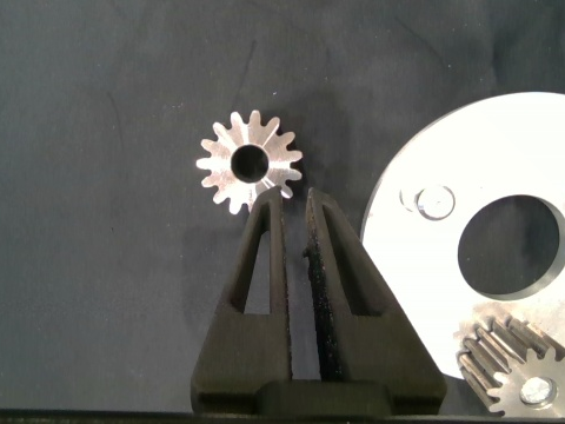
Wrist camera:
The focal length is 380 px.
Query: Camera-wise, the spot at x=537, y=25 or the spot at x=418, y=405, which is closer?
Result: the spot at x=418, y=405
Query: At what distance from the camera does the disc near x=520, y=140 appear? Report lengths in centimetres. No need to be exact.
Result: 17 cm
Query: Please estimate how far the disc near x=520, y=140 lies from the spot at x=497, y=326. Report lengths in centimetres. No need to be exact.
Result: 8 cm
Query: Give me the range from the camera to the spot at x=45, y=143. Report lengths in centimetres. No need to be exact.
Result: 17 cm
Query: The spot at x=8, y=276 — depth? Report lengths in centimetres. No need to be exact.
Result: 18 cm
Query: Report the depth value at the spot at x=497, y=326. Report lengths in centimetres. No need to be exact.
Result: 18 cm
Query: How far does the spot at x=212, y=293 lie from the point of view of this shot? Report lengths in centimetres. No need to be exact.
Result: 19 cm
Query: I'm wondering how far the spot at x=418, y=405 is from the spot at x=212, y=293. Report lengths in centimetres. No need to be exact.
Result: 13 cm
